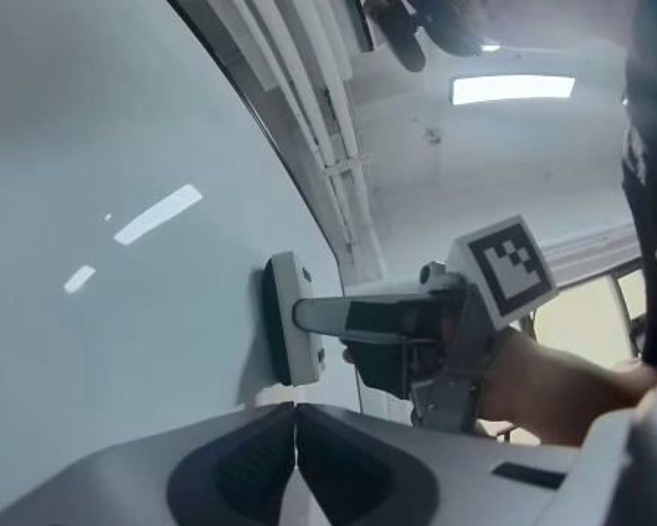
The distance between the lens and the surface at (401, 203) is 2605 mm.
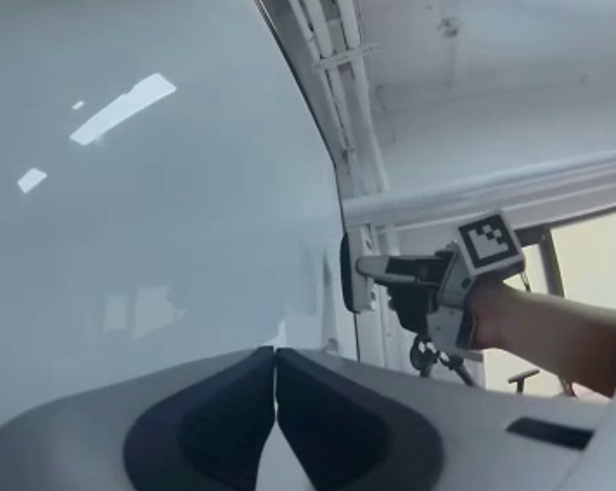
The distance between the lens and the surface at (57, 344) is 58 mm.
